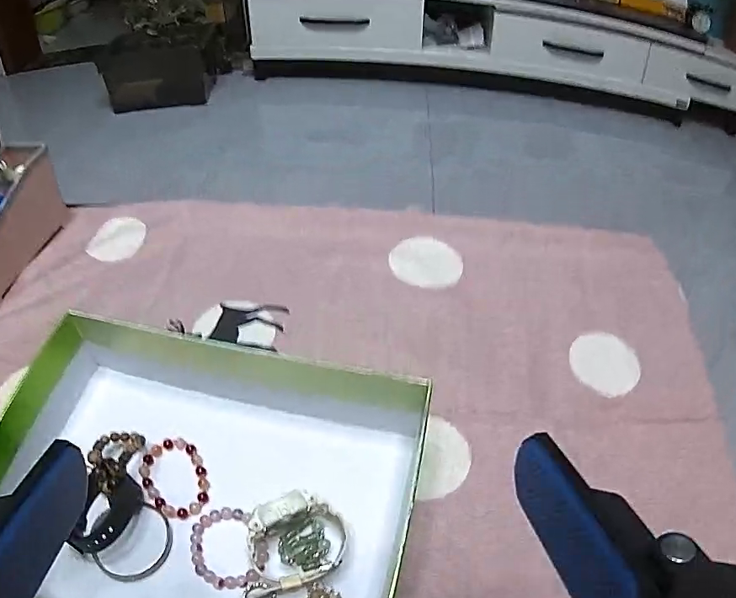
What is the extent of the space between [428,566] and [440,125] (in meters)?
1.482

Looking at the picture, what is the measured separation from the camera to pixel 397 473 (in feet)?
1.160

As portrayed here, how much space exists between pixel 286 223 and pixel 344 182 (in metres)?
0.860

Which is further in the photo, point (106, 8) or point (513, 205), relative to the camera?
point (106, 8)

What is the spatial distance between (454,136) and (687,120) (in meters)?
1.161

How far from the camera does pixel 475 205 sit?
130.9cm

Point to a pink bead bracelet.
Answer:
(226, 547)

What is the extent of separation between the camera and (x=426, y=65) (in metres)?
1.677

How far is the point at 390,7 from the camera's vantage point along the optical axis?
1.523m

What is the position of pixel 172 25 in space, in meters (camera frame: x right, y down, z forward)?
(-0.702, -1.025, 1.639)

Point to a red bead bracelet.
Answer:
[176, 480]

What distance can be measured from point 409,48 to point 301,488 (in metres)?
1.635

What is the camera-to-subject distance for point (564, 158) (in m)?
1.496

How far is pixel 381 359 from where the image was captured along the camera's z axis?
0.425m

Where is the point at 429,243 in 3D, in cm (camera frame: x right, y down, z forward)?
(6.3, -5.5, 52.1)

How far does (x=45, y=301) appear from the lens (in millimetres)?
447

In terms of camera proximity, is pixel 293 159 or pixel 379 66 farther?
pixel 379 66

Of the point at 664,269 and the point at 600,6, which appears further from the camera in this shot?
the point at 600,6

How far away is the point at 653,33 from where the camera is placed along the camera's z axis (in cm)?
146.7
